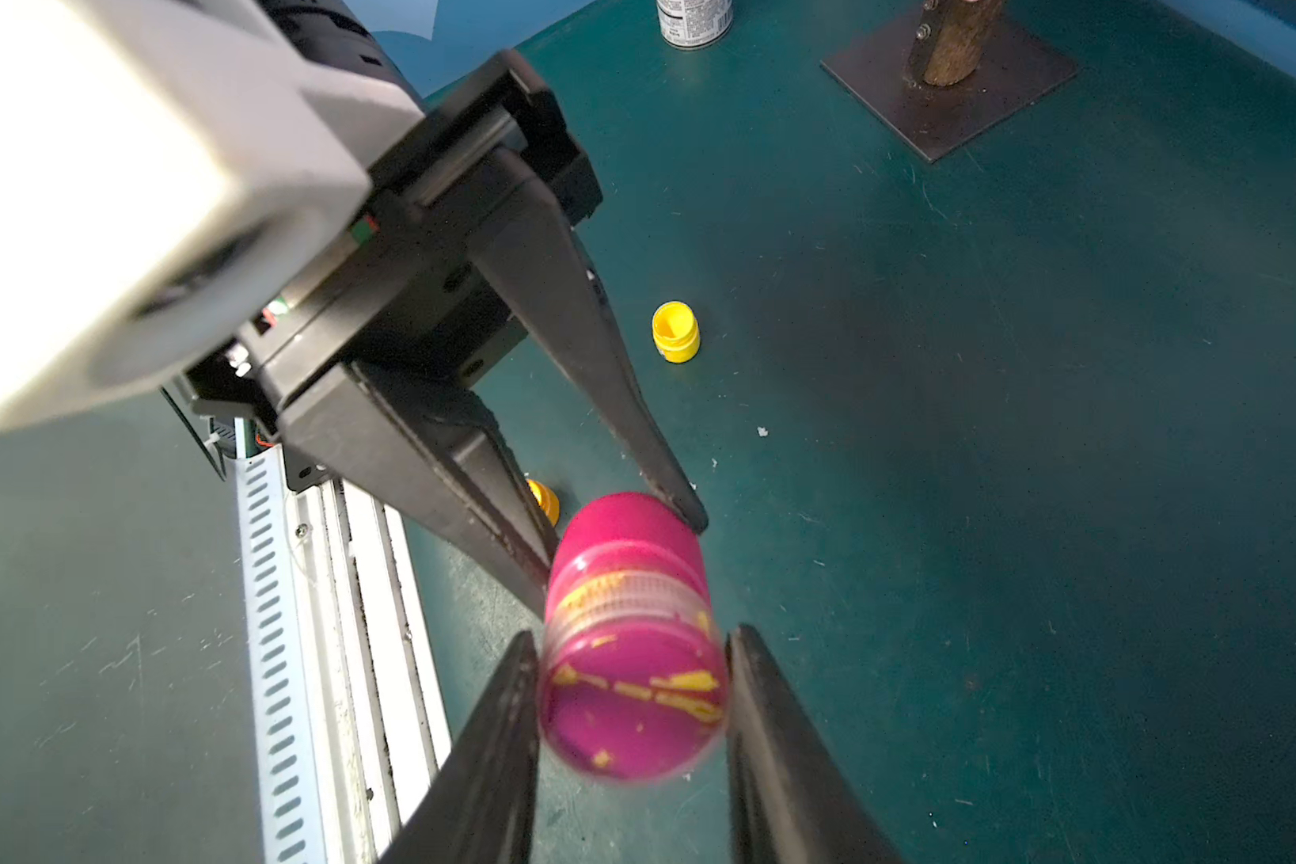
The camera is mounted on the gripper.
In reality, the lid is 3 centimeters wide.
